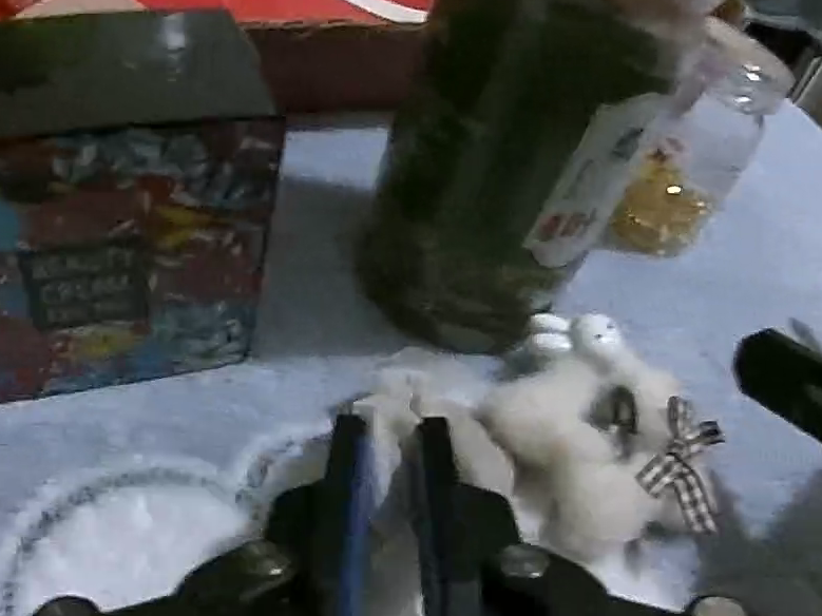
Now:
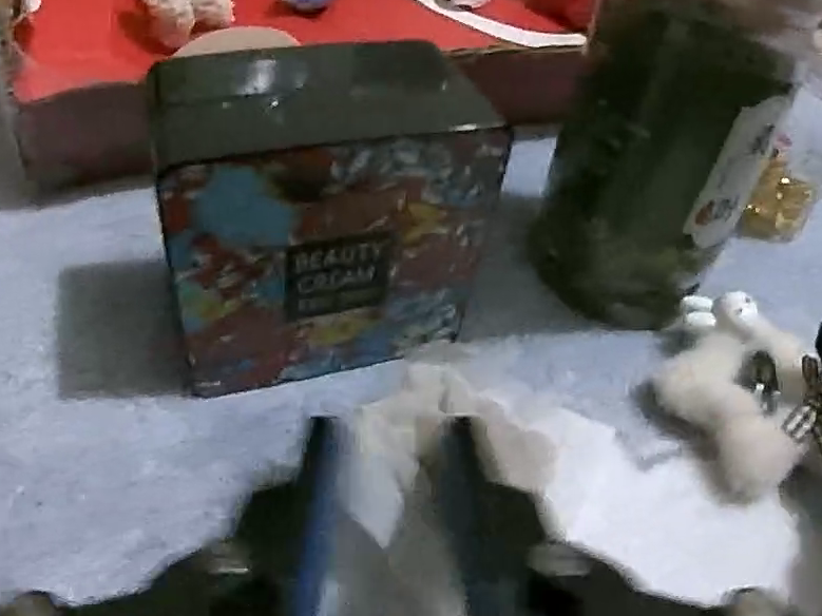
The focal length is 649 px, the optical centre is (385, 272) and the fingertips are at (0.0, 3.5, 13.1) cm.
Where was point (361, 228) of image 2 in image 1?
[102, 232]
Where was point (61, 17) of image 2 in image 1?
out of view
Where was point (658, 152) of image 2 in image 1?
[501, 150]
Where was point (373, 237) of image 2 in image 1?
[118, 243]
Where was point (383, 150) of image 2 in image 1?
[114, 143]
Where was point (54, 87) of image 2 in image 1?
out of view
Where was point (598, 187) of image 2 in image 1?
[428, 188]
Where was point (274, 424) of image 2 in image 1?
[34, 443]
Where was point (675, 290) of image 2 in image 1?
[523, 309]
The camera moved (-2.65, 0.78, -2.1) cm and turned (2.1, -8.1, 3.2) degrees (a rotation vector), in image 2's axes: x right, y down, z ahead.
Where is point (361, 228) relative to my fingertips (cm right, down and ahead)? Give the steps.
Same point in image 1: (102, 232)
Lens distortion: too large to triangulate
Depth by eye ≈ 12.3 cm
Right of the camera = (x − centre x) × depth / focal length = (361 − 385) × 12.3 / 649 = -0.5 cm
Down from the camera = (y − centre y) × depth / focal length = (228 − 272) × 12.3 / 649 = -0.8 cm
From the fingertips = (right, down, depth) − fingertips = (-0.5, -0.8, 12.3) − (0.0, 3.5, 13.1) = (-0.5, -4.3, -0.8) cm
Is that point where the fingertips would close? no
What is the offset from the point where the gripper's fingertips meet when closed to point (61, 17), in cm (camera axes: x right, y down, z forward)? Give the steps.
Same point in image 1: out of view, so can't triangulate
Depth by eye ≈ 21.2 cm
Right of the camera ≈ -12.4 cm
Down from the camera ≈ -9.8 cm
From the fingertips = (right, down, depth) − fingertips = (-12.4, -9.8, 21.2) − (0.0, 3.5, 13.1) = (-12.4, -13.3, 8.1) cm
Is that point where the fingertips would close? no
